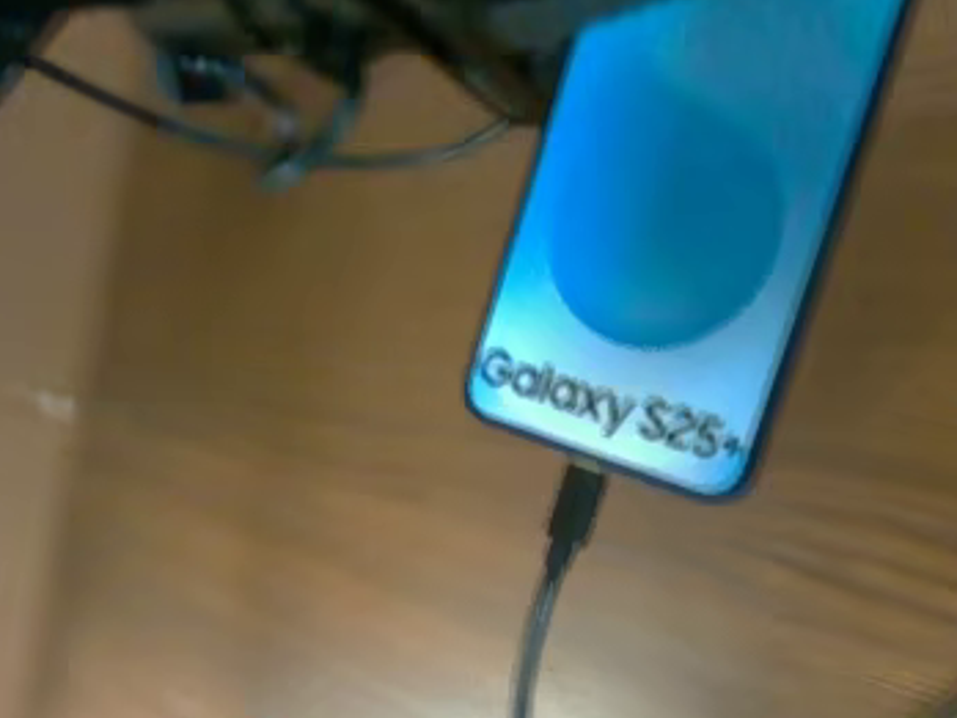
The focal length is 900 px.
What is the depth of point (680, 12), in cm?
19.0
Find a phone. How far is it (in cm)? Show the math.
Pixel: (716, 103)
Endpoints: (542, 143), (829, 241)
Apparent size = √((829 - 542)² + (241 - 143)²) = 303 px
Real size ≈ 6.9 cm
Depth = focal length · real size / apparent size = 900 · 6.9 / 303 = 20.5 cm
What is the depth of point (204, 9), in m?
0.245
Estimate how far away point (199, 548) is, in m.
0.629
